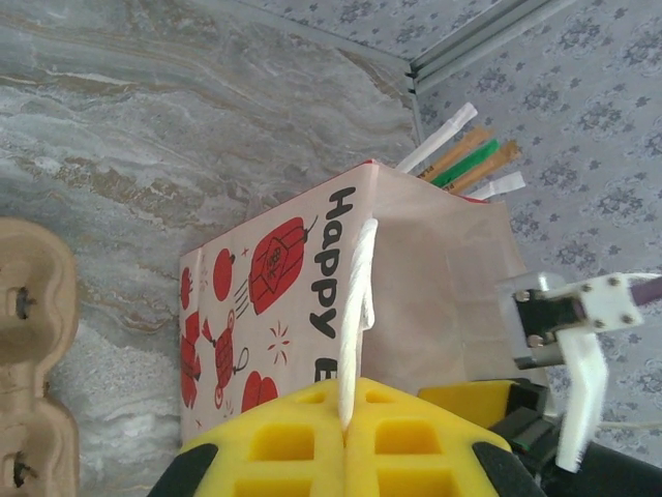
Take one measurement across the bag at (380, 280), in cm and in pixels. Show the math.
Physical span: about 25.7 cm
Edge pixels: (180, 320), (518, 254)
Apparent span = sqrt((518 - 180)^2 + (320 - 254)^2) = 344 px
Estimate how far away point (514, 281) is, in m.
0.176
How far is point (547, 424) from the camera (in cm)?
17.7
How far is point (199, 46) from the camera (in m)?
0.430
